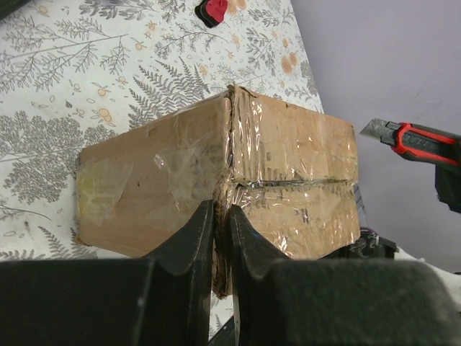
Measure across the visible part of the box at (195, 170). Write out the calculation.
Physical span: about 25.8 cm
Edge pixels: (78, 169), (356, 173)
Span in pixels = sqrt((356 - 78)^2 + (173 - 169)^2) = 278 px
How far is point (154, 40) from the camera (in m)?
0.38
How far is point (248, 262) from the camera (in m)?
0.07
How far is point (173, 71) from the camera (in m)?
0.40
